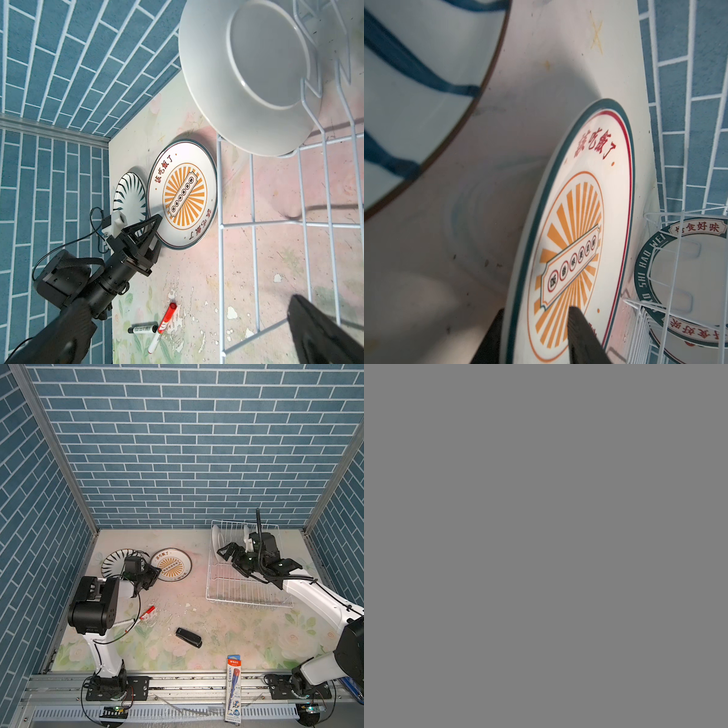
Can you tell me how I should move the hand, sideways, vertically and forward or back, to get to the green-lettered plate at (252,72), in mm? 65 mm to the right, 94 mm up, 154 mm forward
